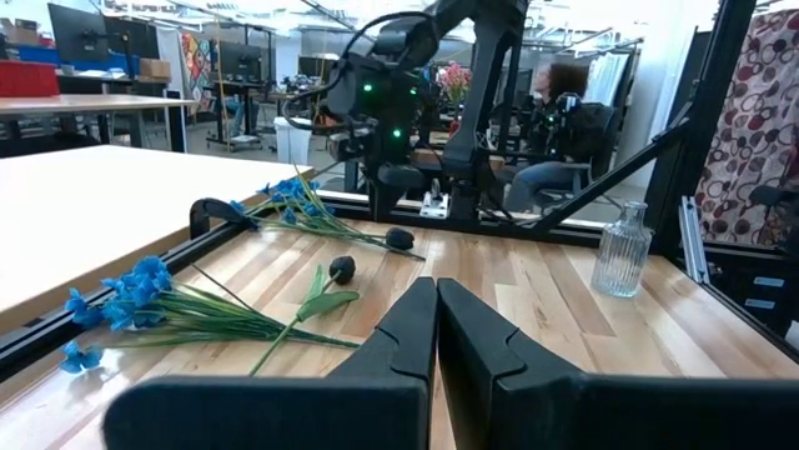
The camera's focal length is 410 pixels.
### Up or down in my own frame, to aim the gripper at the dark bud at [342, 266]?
down

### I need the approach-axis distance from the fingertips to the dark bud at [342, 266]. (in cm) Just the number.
38

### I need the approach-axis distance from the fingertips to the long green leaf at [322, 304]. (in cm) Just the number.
30

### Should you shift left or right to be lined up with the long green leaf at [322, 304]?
left

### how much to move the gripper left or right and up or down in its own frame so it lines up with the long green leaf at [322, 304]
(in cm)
10 to the left; 18 down

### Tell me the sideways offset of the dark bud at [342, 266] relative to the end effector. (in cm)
9 to the left

